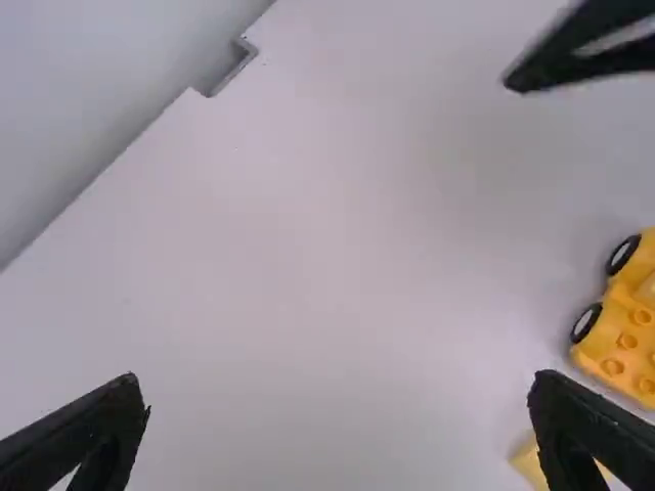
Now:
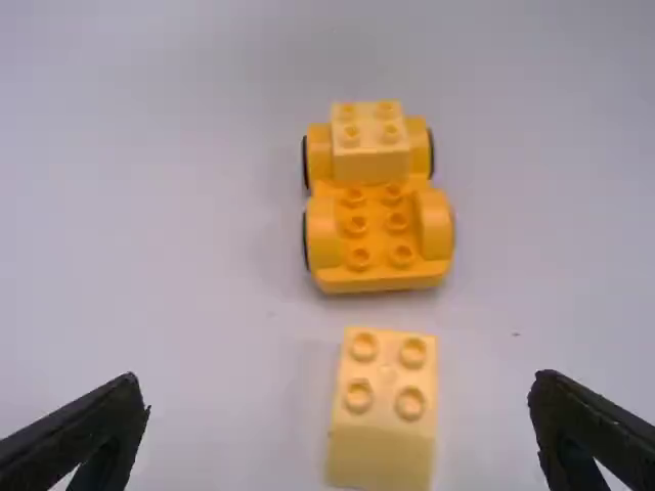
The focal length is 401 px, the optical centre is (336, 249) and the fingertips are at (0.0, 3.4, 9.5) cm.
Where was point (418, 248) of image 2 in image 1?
out of view
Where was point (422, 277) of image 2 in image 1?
[645, 404]
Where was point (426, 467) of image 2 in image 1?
out of view
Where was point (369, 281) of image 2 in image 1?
[612, 385]
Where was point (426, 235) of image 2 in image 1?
out of view
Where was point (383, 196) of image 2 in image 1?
out of view
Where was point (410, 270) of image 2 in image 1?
[643, 396]
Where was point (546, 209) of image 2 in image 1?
out of view
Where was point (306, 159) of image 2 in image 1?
[626, 258]
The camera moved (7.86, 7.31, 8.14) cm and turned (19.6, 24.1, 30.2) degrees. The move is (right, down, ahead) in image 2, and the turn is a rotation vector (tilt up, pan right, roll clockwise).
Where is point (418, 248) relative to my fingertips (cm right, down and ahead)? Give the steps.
In image 1: out of view, so can't triangulate
Depth by eye ≈ 15.6 cm
Right of the camera = (x − centre x) × depth / focal length = (418 − 336) × 15.6 / 401 = 3.2 cm
Down from the camera = (y − centre y) × depth / focal length = (248 − 249) × 15.6 / 401 = 0.0 cm
Offset = (right, down, depth) − fingertips = (3.2, 0.0, 15.6) − (0.0, 3.4, 9.5) = (3.2, -3.4, 6.1) cm
Between the fingers? no
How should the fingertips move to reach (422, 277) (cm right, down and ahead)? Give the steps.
In image 1: (645, 404)
Lens distortion: small
With the camera's turn undone = (645, 404) rotated by (-19.6, -24.1, -30.2) degrees = (518, 395)
Shift in y = 395 − 277 = 118 px
Pixels from centre = 395 − 249 = 146 px
Depth = (focal length × move down − pixels from centre × move ahead) / shift = (401 × 7.31 − 146 × 8.14) / 118 = (2931.31 − 1188.44) / 118 = 1742.87 / 118 = 14.8 cm
Right of the camera = (x − centre x) × depth / focal length = (422 − 336) × 14.8 / 401 = 3.2 cm
Down from the camera = (y − centre y) × depth / focal length = (277 − 249) × 14.8 / 401 = 1.0 cm
Offset = (right, down, depth) − fingertips = (3.2, 1.0, 14.8) − (0.0, 3.4, 9.5) = (3.2, -2.4, 5.3) cm
Between the fingers? no
